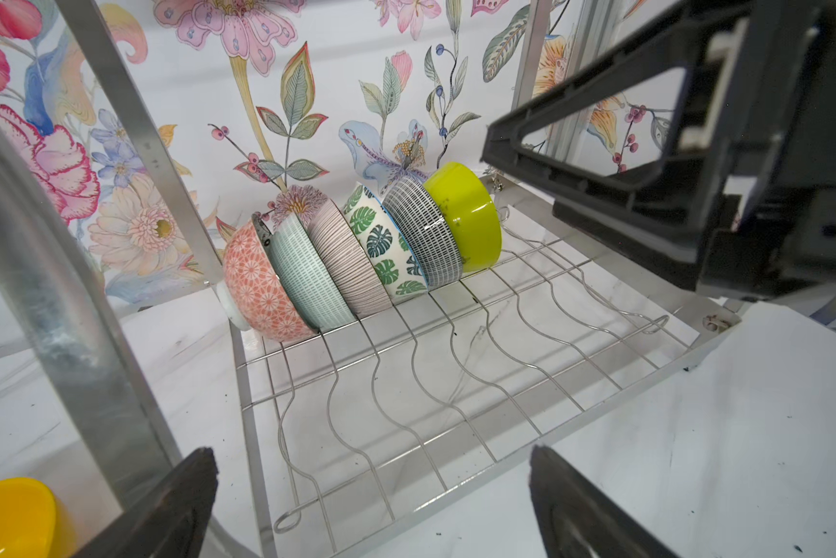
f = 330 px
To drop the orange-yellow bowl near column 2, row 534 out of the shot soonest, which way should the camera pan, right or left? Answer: right
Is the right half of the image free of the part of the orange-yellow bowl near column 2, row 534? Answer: yes
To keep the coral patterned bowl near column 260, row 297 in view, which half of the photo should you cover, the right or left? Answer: right
